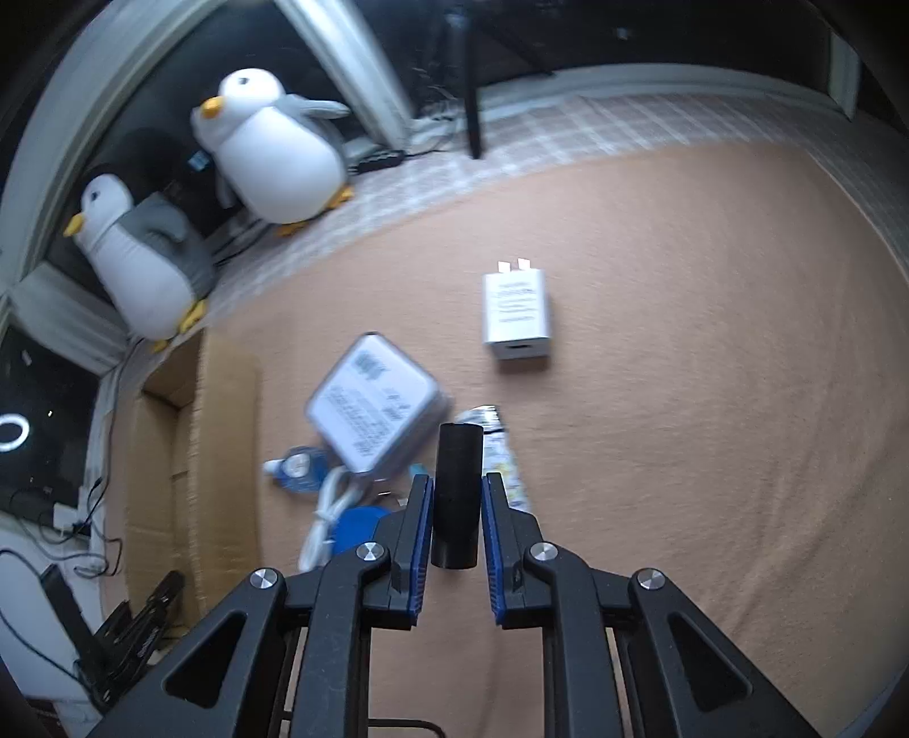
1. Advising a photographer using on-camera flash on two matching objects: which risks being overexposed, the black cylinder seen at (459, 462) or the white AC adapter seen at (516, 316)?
the black cylinder
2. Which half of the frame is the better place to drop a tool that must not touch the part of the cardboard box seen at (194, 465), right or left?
right
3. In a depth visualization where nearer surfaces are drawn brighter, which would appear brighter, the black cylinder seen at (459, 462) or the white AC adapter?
the black cylinder
